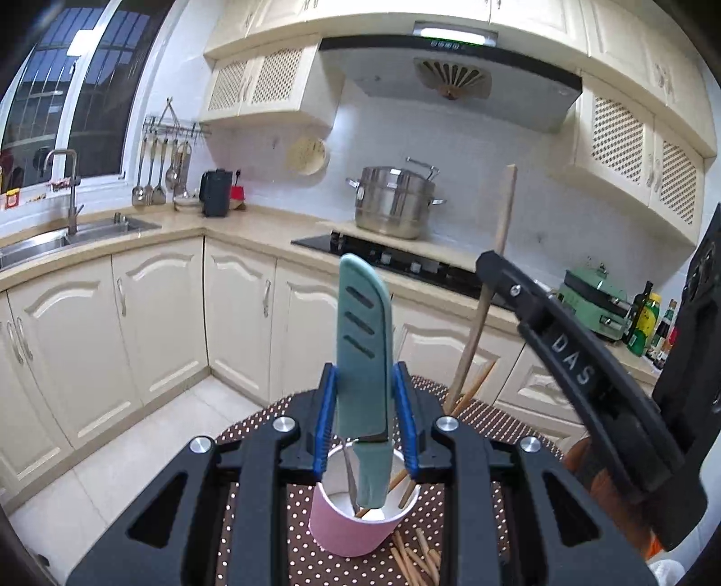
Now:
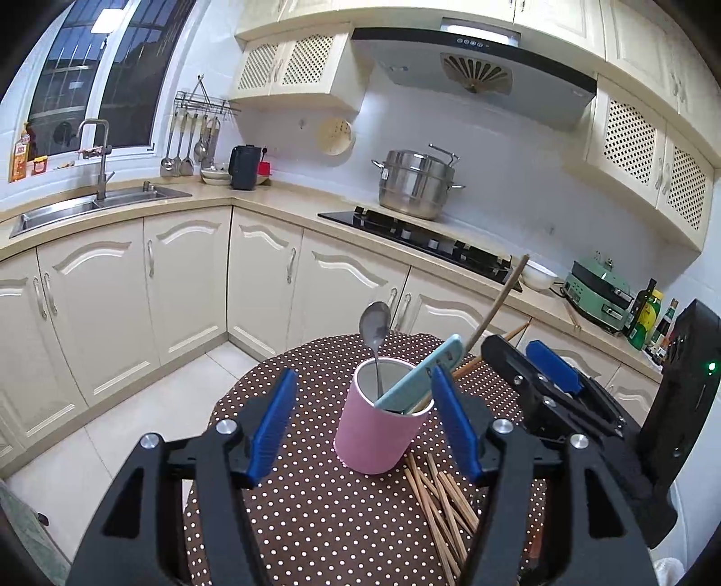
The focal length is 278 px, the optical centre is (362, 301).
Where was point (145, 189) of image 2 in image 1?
[116, 222]
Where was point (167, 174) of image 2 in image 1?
[139, 203]
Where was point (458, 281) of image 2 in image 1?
[445, 307]
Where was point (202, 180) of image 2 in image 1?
[175, 208]
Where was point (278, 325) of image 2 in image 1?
[259, 359]
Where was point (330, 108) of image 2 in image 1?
[302, 125]
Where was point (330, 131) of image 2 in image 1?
[303, 150]
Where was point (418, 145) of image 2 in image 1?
[395, 160]
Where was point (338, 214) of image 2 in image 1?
[313, 240]
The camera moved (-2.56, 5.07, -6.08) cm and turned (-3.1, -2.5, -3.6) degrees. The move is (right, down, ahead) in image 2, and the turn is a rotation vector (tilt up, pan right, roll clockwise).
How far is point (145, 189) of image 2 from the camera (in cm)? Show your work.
Same point in image 1: (116, 222)
Lens distortion: too large to triangulate
Depth by eye ≈ 92.8 cm
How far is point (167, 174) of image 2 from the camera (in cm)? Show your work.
Same point in image 1: (139, 203)
Lens distortion: too large to triangulate
Depth by eye ≈ 109.3 cm
